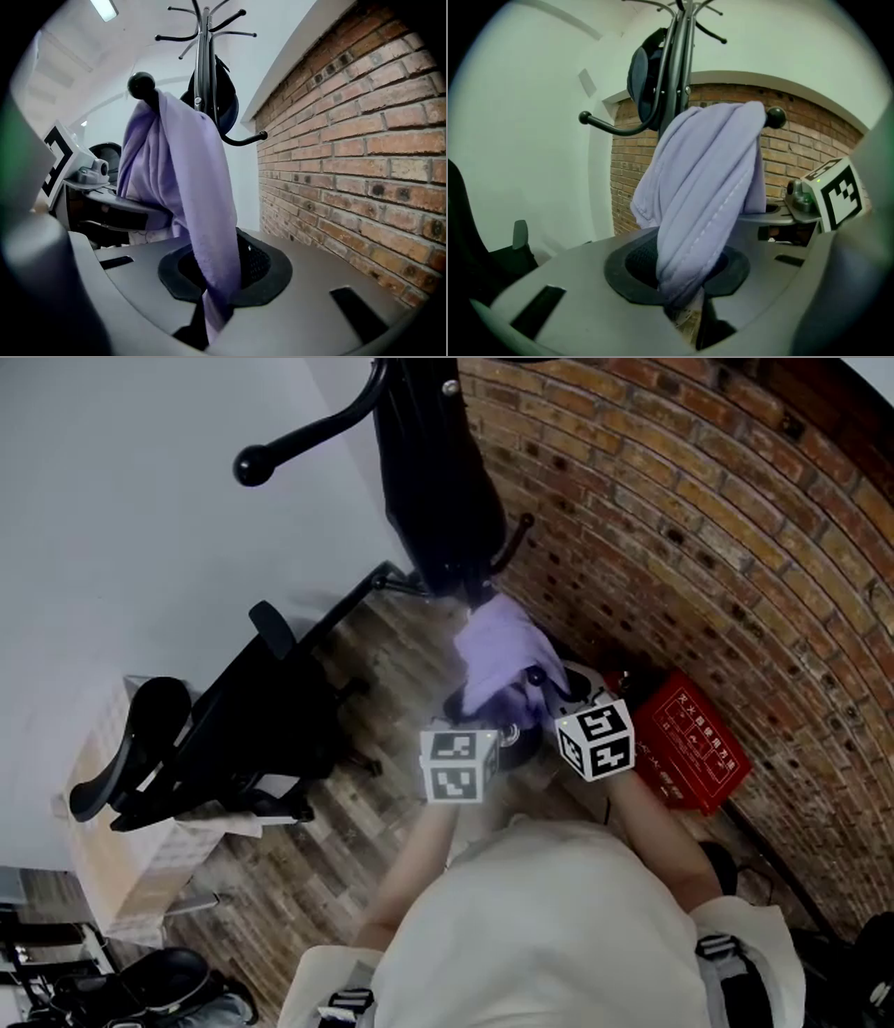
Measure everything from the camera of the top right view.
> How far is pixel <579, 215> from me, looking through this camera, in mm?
730 mm.
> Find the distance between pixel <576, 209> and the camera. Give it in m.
0.712 m.
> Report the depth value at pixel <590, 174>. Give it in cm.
68.9 cm.
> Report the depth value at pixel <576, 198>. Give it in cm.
70.7 cm.
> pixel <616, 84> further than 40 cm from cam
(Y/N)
Y.
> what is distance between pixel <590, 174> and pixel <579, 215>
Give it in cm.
42.4 cm.
